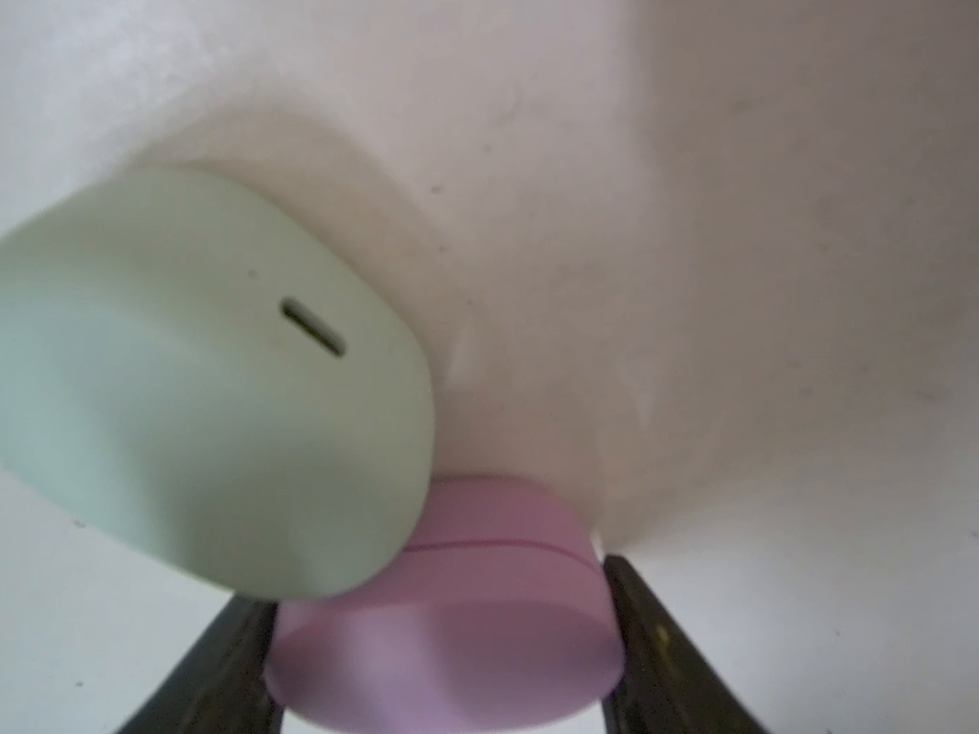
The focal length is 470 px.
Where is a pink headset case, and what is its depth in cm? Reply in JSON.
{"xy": [451, 624], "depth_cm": 6.9}
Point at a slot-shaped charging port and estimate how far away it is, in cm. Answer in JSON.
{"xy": [313, 328], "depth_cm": 5.7}
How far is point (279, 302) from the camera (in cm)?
5.5
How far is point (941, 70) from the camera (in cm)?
6.1
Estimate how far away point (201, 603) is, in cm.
10.7
